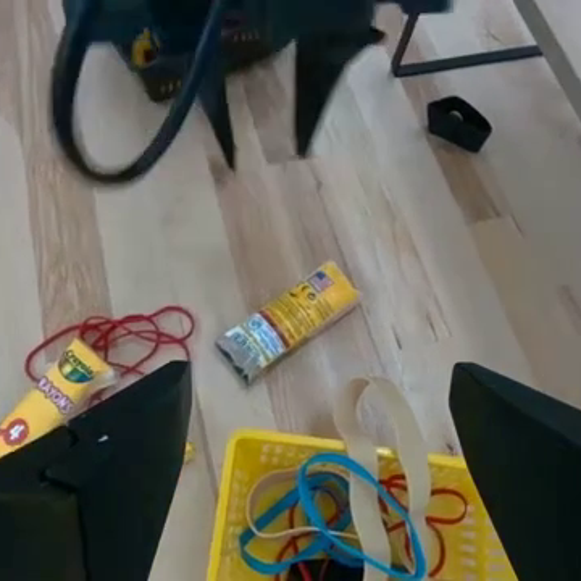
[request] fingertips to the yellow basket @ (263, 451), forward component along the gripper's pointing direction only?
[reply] 0.138 metres
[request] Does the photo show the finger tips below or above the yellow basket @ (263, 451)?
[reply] Above
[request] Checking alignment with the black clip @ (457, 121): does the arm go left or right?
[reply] Right
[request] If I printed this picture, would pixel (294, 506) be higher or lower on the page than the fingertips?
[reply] Lower
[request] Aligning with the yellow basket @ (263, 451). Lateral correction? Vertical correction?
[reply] Left: 0.016 metres / down: 0.123 metres
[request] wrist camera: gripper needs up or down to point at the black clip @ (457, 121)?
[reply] Up
